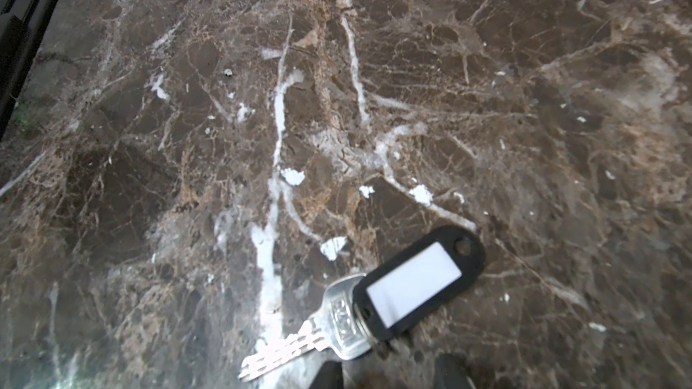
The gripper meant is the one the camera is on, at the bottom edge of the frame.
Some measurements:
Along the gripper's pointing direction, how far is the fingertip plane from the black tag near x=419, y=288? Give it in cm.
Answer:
~2.2 centimetres
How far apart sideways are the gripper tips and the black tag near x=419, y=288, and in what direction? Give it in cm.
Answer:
1.2 centimetres right
